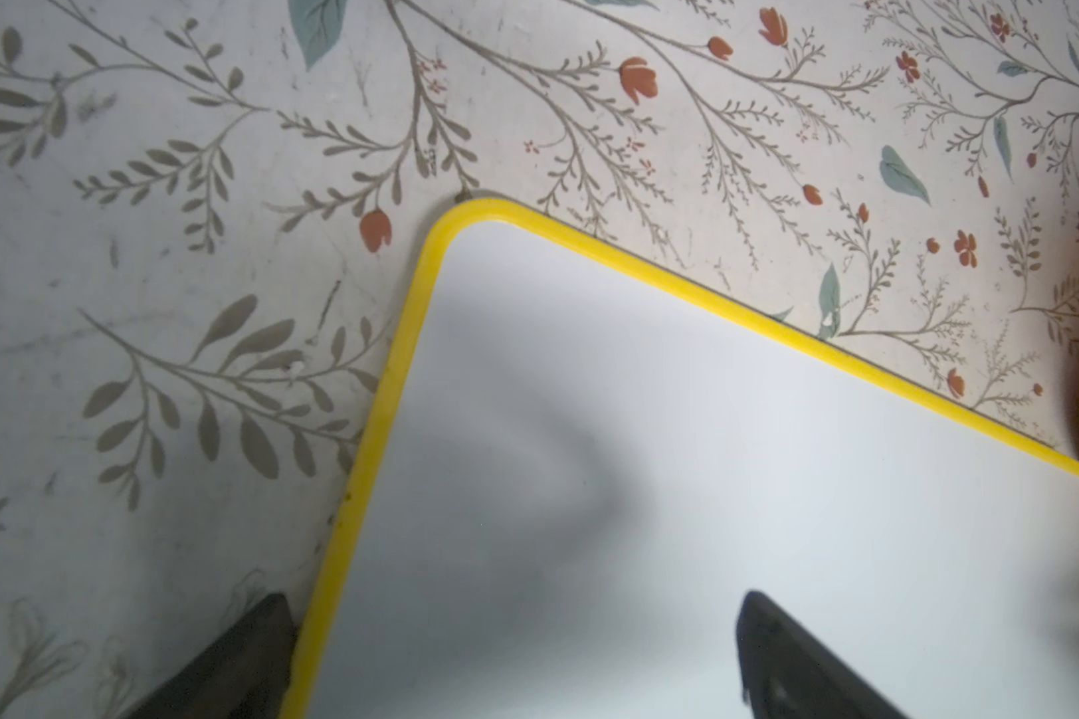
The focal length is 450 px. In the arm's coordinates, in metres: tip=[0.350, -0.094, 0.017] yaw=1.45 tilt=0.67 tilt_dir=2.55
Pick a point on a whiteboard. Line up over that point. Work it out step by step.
Whiteboard: at (634, 456)
Spot straight below the gripper: (487, 586)
Error right in the picture ≈ 0.044 m
Error up in the picture ≈ 0.029 m
Picture right, in the arm's axes = (cos(yaw), sin(yaw)) = (cos(1.45), sin(1.45)) = (0.121, 0.993)
Picture up, in the arm's axes = (-sin(yaw), cos(yaw)) = (-0.993, 0.121)
Move = error right * picture right + error up * picture up = 0.044 * (0.121, 0.993) + 0.029 * (-0.993, 0.121) = (-0.023, 0.047) m
Target = tip + move = (0.350, -0.094) + (-0.023, 0.047) = (0.327, -0.047) m
Distance to move = sqrt((-0.023)^2 + 0.047^2) = 0.052 m
Lined up already (within 0.02 m)? 0.052 >= 0.02, so no
